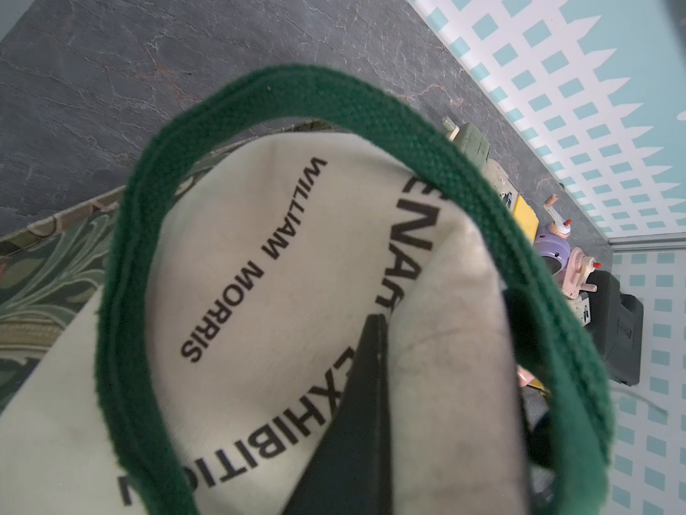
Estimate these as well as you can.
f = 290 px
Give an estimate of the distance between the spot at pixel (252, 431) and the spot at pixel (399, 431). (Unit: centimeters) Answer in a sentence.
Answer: Taking depth into account, the spot at pixel (252, 431) and the spot at pixel (399, 431) are 6.0 cm apart.
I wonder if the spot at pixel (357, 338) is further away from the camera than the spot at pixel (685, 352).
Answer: No.
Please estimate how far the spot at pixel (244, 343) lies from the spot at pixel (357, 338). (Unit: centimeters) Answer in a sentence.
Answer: Taking depth into account, the spot at pixel (244, 343) and the spot at pixel (357, 338) are 4.3 cm apart.
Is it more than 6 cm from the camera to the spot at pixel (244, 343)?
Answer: Yes.
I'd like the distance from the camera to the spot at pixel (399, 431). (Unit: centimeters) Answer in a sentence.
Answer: The spot at pixel (399, 431) is at a depth of 6.4 cm.
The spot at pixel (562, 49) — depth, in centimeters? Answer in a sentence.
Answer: The spot at pixel (562, 49) is at a depth of 42.5 cm.
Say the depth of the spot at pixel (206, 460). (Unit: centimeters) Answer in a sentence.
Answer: Measured from the camera, the spot at pixel (206, 460) is 10.0 cm away.
